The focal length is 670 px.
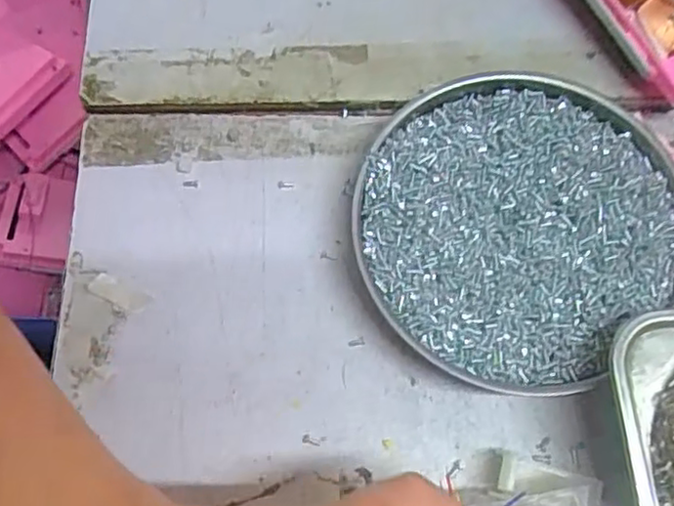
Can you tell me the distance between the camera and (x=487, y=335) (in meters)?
0.263

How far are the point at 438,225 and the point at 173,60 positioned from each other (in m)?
0.149

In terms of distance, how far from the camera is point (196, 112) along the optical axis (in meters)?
0.313

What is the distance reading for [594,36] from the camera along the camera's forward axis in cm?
31.6

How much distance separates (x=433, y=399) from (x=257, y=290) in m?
0.087

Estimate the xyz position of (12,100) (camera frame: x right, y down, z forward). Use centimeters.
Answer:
(-38.2, -18.0, 78.6)

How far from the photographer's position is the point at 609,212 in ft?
0.903

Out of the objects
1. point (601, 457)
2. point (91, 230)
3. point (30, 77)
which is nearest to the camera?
point (601, 457)

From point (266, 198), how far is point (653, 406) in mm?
176

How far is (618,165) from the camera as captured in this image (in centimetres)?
28.0

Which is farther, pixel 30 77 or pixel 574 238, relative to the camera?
pixel 30 77

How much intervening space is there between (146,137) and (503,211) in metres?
0.165

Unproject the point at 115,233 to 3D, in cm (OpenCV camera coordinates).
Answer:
(-9.7, -0.8, 29.2)

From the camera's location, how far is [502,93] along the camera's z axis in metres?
0.295

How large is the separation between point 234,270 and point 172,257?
0.028 metres

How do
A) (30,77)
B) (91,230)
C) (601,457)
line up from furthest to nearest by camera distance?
1. (30,77)
2. (91,230)
3. (601,457)

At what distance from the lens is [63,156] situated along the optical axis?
2.740 feet

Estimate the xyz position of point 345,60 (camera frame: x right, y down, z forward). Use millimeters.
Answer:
(4, -91, 316)

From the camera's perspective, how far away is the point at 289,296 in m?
0.287

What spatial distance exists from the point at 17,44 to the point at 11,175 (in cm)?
15.8

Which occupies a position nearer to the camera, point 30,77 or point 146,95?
point 146,95

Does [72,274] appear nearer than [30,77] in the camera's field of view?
Yes

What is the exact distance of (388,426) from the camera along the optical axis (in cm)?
26.8
